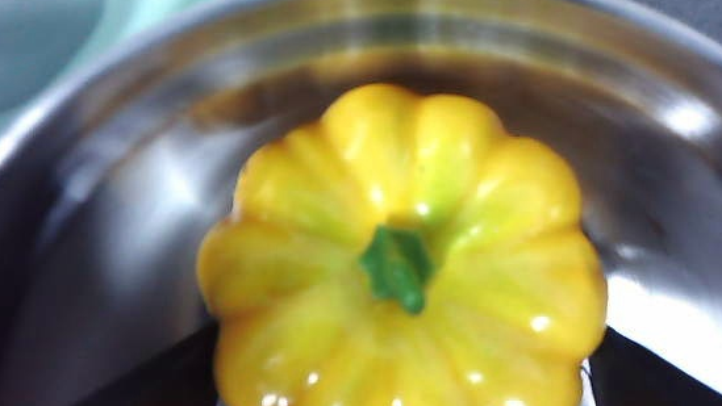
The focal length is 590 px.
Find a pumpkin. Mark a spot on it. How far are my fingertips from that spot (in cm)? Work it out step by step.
Where the fingertips would meet: at (408, 341), depth ≈ 12.3 cm
Pumpkin: at (400, 294), depth ≈ 9.1 cm
Forward = object depth - fingertip depth = 9.1 - 12.3 = -3.2 cm
Right of the fingertips ≈ -0.1 cm
Down from the fingertips ≈ -1.5 cm
Distance = √(forward² + right² + down²) = √((-3.2)² + (-0.1)² + (-1.5)²) = 3.5 cm
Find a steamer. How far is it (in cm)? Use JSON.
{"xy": [709, 281], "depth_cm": 14.8}
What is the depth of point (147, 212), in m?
0.137
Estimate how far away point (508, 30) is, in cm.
12.5
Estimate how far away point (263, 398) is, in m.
0.091
